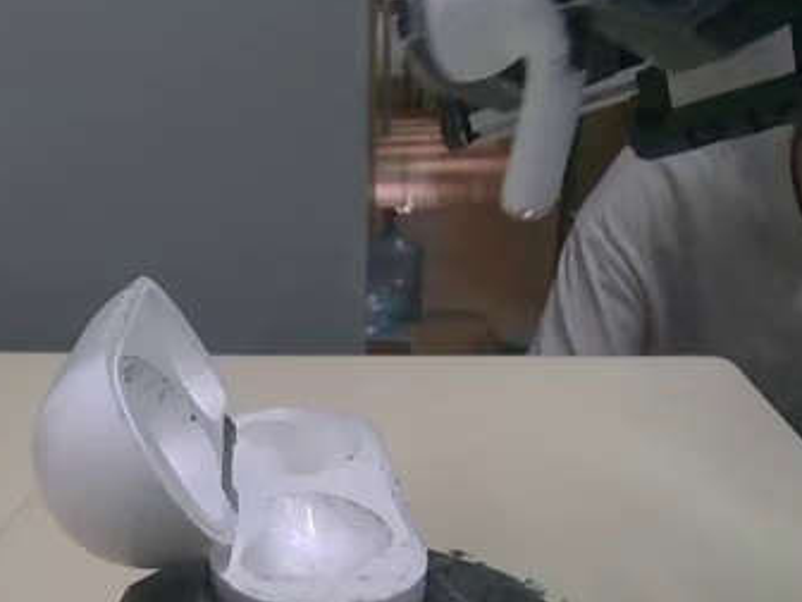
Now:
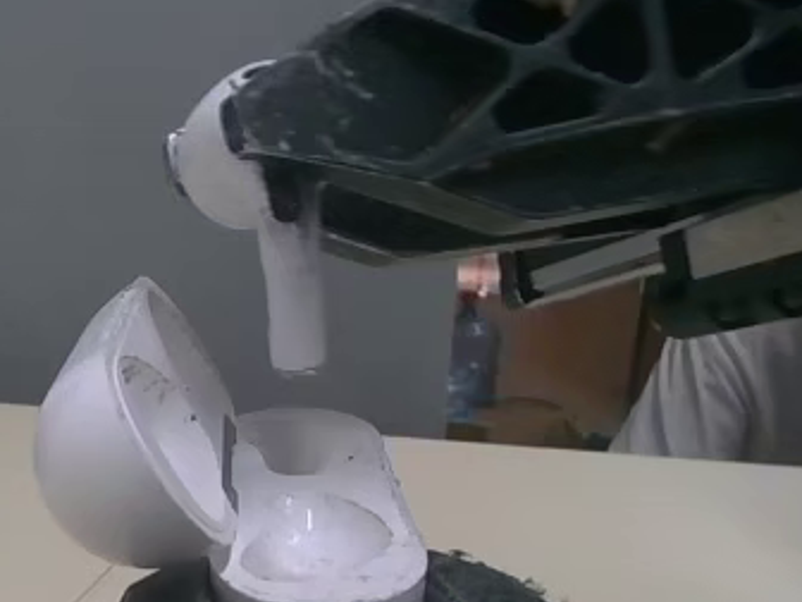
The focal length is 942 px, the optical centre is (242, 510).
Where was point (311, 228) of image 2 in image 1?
moved
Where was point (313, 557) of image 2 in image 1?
moved
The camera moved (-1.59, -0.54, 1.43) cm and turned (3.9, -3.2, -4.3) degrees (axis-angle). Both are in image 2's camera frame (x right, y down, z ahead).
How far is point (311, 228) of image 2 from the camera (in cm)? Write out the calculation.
Match in image 1: it moved, so can't triangulate
Depth ≈ 9.1 cm
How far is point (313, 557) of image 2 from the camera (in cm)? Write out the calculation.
Match in image 1: it moved, so can't triangulate
Depth ≈ 8.6 cm
